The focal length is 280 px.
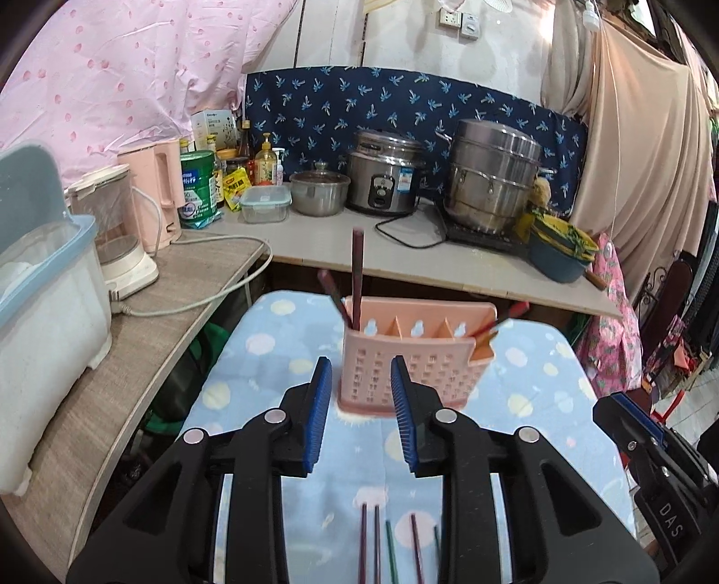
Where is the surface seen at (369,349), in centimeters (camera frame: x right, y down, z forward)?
(0.9, 5.8, 27.4)

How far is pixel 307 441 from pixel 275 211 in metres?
0.73

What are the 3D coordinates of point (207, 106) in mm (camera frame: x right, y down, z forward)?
(-567, -686, 739)

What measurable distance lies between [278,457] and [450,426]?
5.0cm

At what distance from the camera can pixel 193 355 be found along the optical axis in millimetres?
553

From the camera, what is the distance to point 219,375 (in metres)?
0.36

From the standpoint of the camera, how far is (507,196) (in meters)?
0.66

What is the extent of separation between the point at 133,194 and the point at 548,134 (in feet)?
4.47

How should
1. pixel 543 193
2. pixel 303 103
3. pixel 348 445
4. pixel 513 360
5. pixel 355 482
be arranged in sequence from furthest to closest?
pixel 303 103, pixel 543 193, pixel 513 360, pixel 348 445, pixel 355 482

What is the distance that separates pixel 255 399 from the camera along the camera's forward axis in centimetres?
33.9

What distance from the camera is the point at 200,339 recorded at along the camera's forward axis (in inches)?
23.19

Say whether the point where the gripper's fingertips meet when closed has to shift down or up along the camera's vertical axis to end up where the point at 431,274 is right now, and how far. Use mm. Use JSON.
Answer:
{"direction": "up", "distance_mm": 73}

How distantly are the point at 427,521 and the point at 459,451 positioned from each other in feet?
0.90

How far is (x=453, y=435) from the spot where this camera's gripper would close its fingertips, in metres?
0.07

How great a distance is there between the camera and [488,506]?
0.137 ft

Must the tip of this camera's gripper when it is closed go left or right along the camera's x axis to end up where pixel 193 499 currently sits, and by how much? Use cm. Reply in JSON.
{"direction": "left", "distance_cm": 3.9}

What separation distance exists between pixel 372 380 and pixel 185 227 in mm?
690

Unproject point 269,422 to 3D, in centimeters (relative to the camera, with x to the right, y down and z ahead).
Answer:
(-2.7, 3.9, 7.3)

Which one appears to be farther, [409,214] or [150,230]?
[409,214]

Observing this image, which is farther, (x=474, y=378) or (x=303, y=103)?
(x=303, y=103)

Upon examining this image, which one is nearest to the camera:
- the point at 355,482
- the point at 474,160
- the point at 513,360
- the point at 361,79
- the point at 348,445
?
the point at 355,482

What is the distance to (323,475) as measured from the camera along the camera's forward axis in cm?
26.5

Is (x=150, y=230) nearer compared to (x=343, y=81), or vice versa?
(x=150, y=230)

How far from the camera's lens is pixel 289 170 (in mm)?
1108

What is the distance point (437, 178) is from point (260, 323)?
2.979 feet

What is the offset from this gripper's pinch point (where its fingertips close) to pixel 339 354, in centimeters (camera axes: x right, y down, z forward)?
(-3.3, 6.6, 29.9)

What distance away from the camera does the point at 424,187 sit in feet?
3.49
